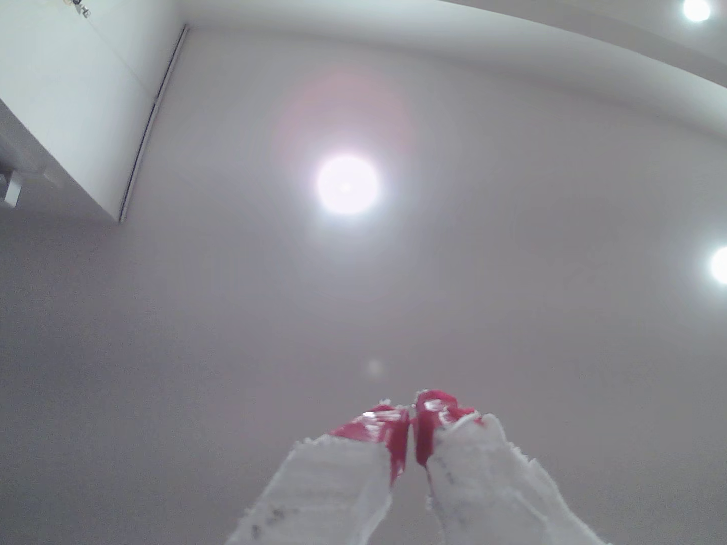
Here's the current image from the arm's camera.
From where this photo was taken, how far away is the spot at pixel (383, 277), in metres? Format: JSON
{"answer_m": 0.997}
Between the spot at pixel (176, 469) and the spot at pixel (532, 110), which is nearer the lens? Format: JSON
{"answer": "spot at pixel (176, 469)"}
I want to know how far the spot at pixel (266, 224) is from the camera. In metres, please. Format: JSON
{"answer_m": 1.008}
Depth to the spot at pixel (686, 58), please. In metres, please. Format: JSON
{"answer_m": 0.951}
